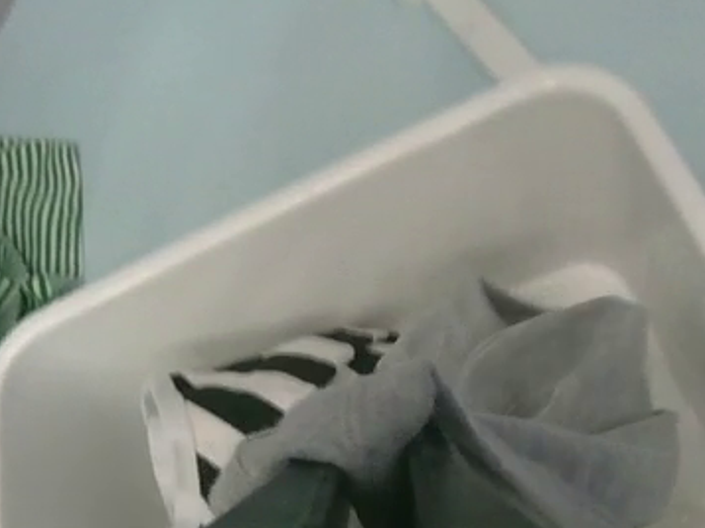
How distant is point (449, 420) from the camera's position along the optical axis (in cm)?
12.8

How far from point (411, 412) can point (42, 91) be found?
74.5 centimetres

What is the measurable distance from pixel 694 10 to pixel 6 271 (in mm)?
561

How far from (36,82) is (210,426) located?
54.6 centimetres

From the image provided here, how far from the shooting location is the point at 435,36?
607 millimetres

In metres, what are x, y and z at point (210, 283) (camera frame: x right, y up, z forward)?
(-0.072, -0.011, 0.396)

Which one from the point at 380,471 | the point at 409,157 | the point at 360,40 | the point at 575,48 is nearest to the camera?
the point at 380,471

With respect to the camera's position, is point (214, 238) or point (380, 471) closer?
point (380, 471)

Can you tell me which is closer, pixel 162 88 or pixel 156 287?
pixel 156 287

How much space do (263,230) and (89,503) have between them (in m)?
0.18

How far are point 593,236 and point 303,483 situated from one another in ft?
1.16

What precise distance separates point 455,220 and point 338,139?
0.22m

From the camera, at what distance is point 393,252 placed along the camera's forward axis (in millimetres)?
411

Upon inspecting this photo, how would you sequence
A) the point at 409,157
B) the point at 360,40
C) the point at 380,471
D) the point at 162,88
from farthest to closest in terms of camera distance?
the point at 162,88, the point at 360,40, the point at 409,157, the point at 380,471

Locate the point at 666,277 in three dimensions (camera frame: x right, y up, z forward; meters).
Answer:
(0.146, -0.007, 0.354)

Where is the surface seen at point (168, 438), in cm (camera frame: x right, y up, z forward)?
(-8.8, -8.4, 36.9)

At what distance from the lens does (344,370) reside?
15.47 inches

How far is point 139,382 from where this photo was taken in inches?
17.41

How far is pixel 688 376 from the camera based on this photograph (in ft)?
1.26

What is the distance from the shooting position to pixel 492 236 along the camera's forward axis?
41.6 cm

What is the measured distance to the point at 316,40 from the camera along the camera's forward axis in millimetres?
656

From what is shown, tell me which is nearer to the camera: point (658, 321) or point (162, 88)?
point (658, 321)

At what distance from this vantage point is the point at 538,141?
1.181 feet
